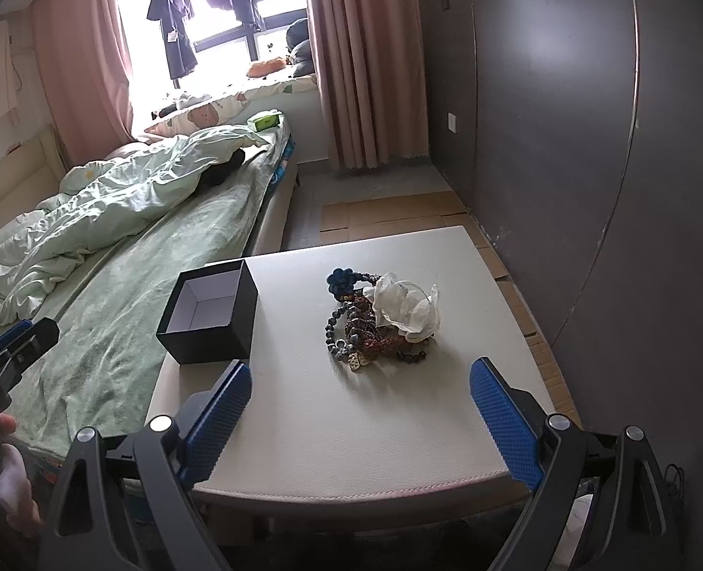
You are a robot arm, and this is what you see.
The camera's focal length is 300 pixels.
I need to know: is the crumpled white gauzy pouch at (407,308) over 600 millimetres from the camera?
No
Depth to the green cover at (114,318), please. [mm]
About 419 millimetres
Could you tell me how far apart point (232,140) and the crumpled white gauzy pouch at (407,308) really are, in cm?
About 81.3 centimetres
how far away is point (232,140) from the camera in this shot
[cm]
About 80.9 centimetres
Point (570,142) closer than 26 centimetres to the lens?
No
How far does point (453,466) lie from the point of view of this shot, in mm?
About 214 millimetres
